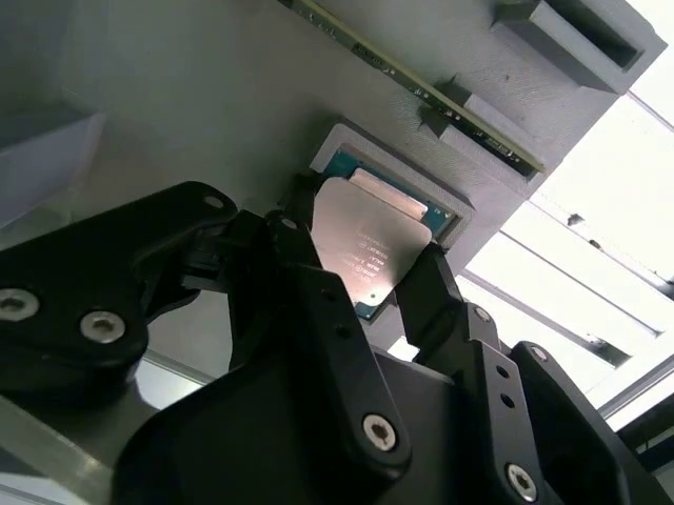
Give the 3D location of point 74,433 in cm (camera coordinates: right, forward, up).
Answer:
(-3.4, 5.4, -2.4)

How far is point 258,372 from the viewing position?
0.239 ft

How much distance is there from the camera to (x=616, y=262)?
17.3 centimetres

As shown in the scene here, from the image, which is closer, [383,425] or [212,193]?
[383,425]

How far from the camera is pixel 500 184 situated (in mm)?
148

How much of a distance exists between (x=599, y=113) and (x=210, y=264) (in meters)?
0.132

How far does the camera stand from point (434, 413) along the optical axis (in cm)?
8.0

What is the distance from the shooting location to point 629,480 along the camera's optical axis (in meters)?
0.080

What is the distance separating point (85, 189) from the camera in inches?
6.05

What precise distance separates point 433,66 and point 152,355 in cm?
17.7

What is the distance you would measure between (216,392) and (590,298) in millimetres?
175

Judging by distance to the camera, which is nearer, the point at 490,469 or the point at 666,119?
the point at 490,469

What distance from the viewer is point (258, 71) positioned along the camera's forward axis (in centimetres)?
13.3

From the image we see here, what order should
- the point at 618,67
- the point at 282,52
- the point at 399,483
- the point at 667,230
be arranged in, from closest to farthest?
1. the point at 399,483
2. the point at 618,67
3. the point at 282,52
4. the point at 667,230

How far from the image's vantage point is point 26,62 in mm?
133

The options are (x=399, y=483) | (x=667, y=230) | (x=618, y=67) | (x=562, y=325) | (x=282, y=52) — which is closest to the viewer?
(x=399, y=483)

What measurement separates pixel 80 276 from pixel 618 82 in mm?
134

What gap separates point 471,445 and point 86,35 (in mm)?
154

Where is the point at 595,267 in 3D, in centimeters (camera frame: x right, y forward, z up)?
(11.0, 17.5, -0.7)

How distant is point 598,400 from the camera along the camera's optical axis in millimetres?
208

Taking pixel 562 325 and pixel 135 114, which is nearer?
pixel 135 114

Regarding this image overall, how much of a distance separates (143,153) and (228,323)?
0.079 metres

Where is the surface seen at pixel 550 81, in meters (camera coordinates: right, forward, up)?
(0.069, 0.132, 0.054)
